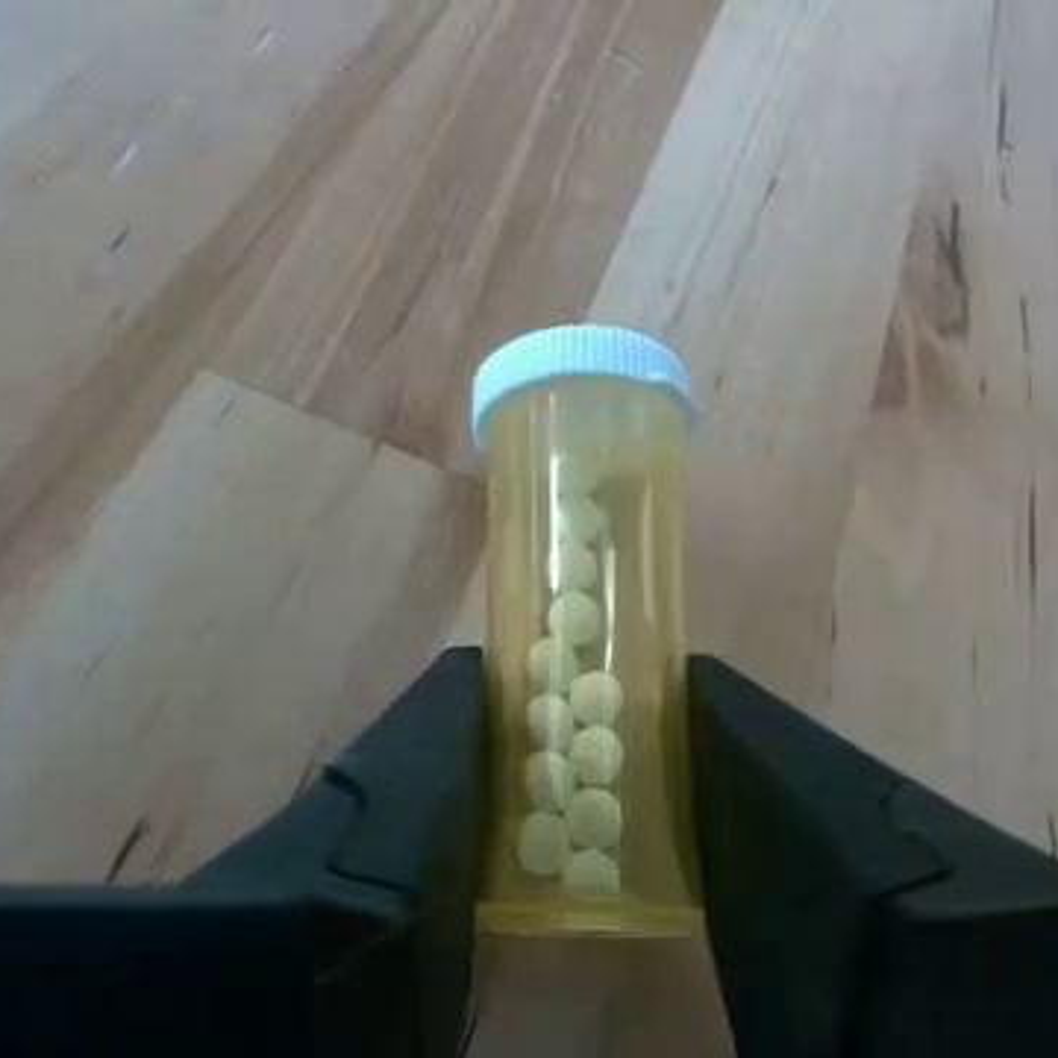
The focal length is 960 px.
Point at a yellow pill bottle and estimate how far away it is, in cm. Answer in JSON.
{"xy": [583, 386], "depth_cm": 10.2}
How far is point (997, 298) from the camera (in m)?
0.145
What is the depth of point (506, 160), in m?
0.141
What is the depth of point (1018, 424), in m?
0.135
